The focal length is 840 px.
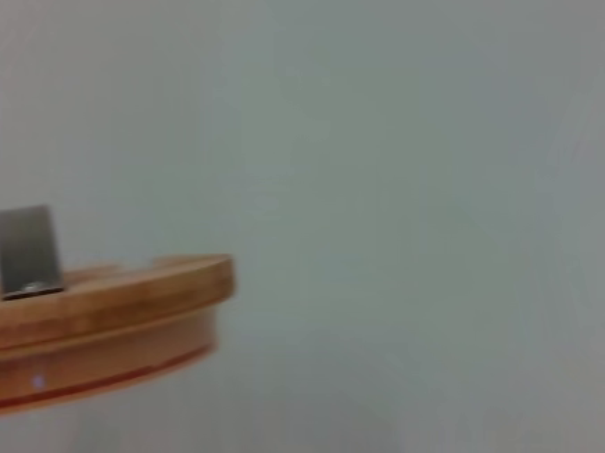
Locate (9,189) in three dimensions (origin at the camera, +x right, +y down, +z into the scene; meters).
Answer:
(-0.192, -0.025, 0.566)

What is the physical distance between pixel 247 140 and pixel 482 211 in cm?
13.8

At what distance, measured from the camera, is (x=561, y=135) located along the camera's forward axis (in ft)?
1.217

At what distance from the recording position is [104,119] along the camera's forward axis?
0.516 meters

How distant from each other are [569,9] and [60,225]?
0.336 m

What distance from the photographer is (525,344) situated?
39.3cm

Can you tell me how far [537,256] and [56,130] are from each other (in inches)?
12.32

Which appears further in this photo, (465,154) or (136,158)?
(136,158)

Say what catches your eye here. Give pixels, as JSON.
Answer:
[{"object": "dark handle", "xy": [29, 251]}]

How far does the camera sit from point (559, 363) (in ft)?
1.268

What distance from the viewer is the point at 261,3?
444 millimetres

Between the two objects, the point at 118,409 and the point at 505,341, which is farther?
the point at 118,409

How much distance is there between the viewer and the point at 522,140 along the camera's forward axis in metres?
0.380

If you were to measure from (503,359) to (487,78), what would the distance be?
0.134 metres

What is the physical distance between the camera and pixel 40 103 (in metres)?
0.543

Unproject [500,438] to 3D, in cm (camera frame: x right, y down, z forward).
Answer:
(9.6, 10.4, 40.7)

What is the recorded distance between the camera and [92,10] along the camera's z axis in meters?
0.513
